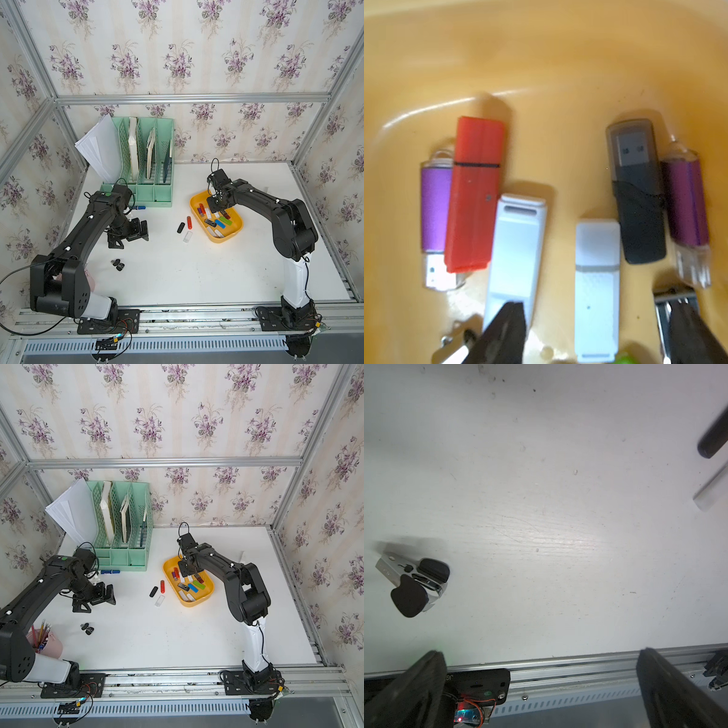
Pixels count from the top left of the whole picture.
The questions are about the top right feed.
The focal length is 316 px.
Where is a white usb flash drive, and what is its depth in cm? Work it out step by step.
Pixel: (596, 288)
Edges: (597, 218), (597, 362)
Span in the image = 362 - 218 = 144 px
Actual span ~ 5.6 cm
Distance = focal length * actual span / span in the image = 316 * 5.6 / 144 = 12.3 cm
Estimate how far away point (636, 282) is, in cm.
13.2
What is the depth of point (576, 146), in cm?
13.0
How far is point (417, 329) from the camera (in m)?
0.13
